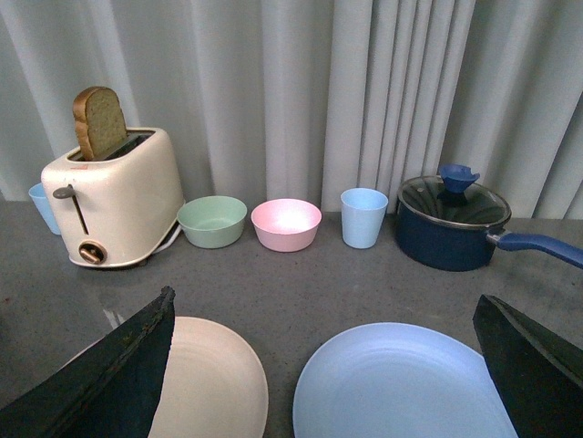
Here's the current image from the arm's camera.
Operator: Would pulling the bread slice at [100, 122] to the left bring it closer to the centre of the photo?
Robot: no
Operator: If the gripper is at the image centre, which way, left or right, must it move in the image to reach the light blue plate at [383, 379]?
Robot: right
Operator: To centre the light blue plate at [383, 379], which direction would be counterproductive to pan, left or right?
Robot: left
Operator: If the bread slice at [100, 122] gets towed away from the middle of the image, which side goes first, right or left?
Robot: left
